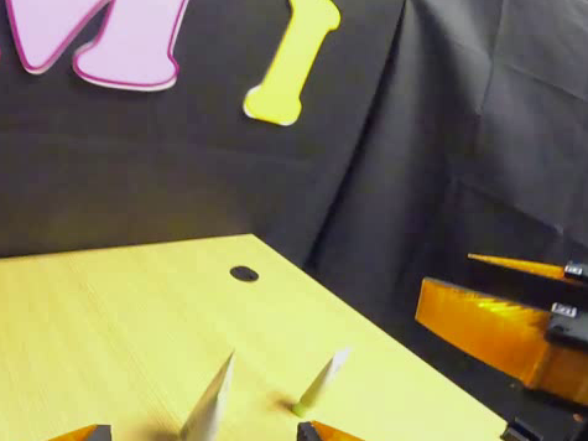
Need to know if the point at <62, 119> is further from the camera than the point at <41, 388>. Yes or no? yes
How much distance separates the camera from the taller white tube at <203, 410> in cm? 29.5 centimeters
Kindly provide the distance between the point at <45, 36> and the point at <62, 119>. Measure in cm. 12.7 centimeters
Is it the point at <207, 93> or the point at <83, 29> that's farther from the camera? the point at <207, 93>
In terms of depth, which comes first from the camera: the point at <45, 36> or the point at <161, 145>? the point at <45, 36>
